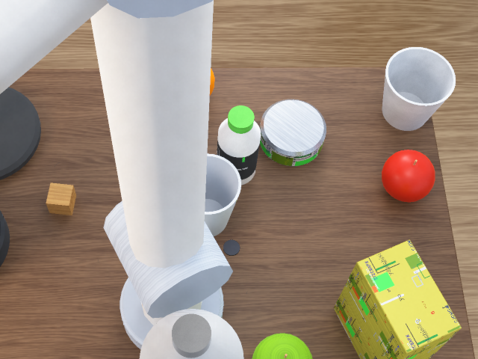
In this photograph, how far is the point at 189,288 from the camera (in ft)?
2.38

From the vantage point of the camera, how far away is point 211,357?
62.1 cm

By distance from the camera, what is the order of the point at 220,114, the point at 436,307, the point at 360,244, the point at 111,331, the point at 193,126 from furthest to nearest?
the point at 220,114, the point at 360,244, the point at 111,331, the point at 436,307, the point at 193,126

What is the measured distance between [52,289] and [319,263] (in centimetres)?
31.9

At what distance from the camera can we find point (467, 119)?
2087mm

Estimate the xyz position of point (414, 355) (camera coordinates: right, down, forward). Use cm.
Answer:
(17.7, 17.8, 79.9)

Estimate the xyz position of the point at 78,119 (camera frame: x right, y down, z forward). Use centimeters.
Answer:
(-21.0, -7.9, 103.6)

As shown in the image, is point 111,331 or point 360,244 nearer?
point 111,331

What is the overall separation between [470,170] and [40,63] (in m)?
1.16

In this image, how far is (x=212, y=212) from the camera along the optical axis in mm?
881

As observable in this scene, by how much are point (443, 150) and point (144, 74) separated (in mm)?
1703

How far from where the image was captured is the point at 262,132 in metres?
1.00

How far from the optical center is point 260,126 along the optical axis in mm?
1009

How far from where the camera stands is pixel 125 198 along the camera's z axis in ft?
2.02

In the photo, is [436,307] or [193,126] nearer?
[193,126]

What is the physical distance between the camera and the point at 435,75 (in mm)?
1029

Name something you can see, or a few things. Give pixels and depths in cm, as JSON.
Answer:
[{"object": "can", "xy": [292, 132], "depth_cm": 100.2}, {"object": "coin", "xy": [231, 247], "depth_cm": 96.2}]

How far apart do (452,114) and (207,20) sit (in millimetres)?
1765
